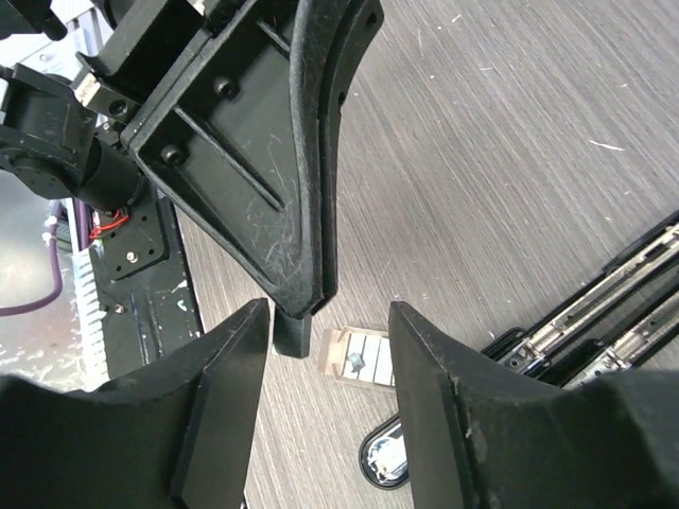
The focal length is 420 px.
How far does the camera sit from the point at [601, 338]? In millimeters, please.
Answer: approximately 283 mm
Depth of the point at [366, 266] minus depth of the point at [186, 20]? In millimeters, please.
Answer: approximately 222 mm
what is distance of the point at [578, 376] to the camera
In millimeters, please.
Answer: approximately 264 mm
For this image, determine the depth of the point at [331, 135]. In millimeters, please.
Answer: approximately 150 mm
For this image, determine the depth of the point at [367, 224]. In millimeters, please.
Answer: approximately 365 mm
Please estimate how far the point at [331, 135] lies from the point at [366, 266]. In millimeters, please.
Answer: approximately 213 mm
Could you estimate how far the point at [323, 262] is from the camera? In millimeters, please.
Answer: approximately 143 mm
